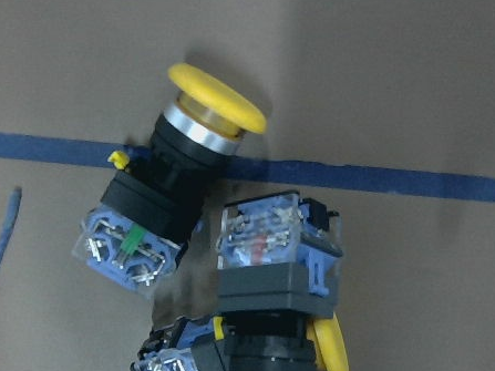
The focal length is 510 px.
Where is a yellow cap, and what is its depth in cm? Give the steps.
Pixel: (204, 88)
Edges: (171, 68), (265, 126)
Apparent span = √((265 - 171)² + (126 - 68)²) = 110 px
Real span ≈ 3.7 cm
Depth = focal length · real span / apparent span = 510 · 3.7 / 110 = 17.2 cm
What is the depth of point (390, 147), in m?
0.20
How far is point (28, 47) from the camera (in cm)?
19.7
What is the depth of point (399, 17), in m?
0.19
